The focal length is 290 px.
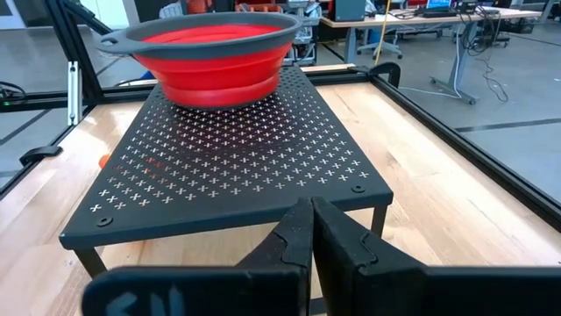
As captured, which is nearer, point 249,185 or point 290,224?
point 290,224

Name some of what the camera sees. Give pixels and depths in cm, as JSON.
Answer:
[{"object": "red bowl", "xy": [215, 48], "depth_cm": 24.1}]

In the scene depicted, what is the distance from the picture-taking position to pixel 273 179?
0.695 ft

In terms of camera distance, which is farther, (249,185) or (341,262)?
(249,185)

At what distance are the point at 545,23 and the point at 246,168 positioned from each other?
770.5 cm

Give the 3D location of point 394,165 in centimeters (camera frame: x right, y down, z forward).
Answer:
(18.1, 1.1, 45.3)

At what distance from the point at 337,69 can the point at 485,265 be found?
25.49 inches

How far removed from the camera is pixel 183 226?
7.09 inches

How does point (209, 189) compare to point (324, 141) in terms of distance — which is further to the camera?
point (324, 141)

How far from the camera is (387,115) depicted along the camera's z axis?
60.5 centimetres

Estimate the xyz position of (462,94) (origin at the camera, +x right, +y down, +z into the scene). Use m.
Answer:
(1.794, -0.638, 2.767)

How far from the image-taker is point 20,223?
14.53 inches

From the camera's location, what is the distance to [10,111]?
686mm

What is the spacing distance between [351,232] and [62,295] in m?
0.34

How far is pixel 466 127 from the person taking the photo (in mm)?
2289

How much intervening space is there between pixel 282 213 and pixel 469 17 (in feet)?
9.29

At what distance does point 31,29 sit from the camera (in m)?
5.34

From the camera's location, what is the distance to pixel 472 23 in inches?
95.96
